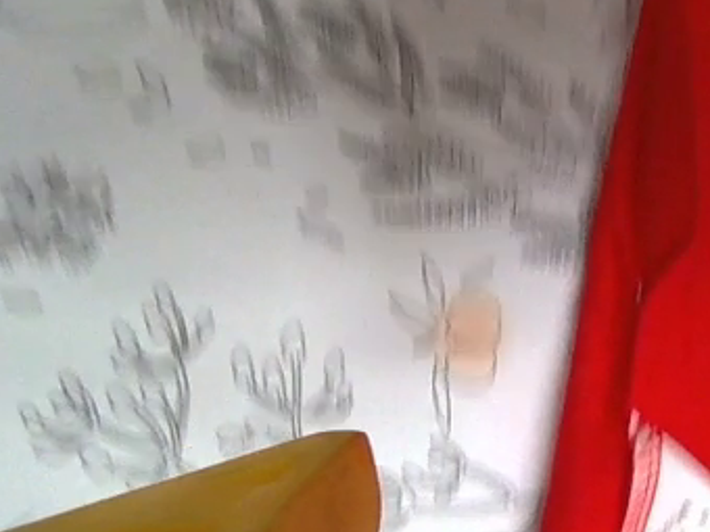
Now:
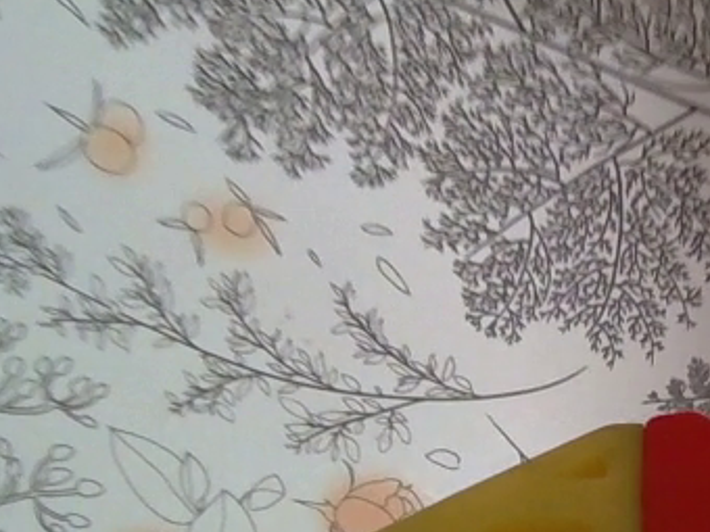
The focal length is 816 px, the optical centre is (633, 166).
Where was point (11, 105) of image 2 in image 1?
out of view
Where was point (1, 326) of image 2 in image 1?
out of view
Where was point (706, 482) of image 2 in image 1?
on the gripper
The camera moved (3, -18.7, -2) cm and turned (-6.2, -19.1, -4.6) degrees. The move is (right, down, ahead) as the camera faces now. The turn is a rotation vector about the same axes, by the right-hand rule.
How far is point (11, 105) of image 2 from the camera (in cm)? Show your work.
Match in image 1: out of view, so can't triangulate
Depth ≈ 16.3 cm
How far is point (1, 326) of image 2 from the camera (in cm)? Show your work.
Match in image 1: out of view, so can't triangulate
Depth ≈ 17.1 cm
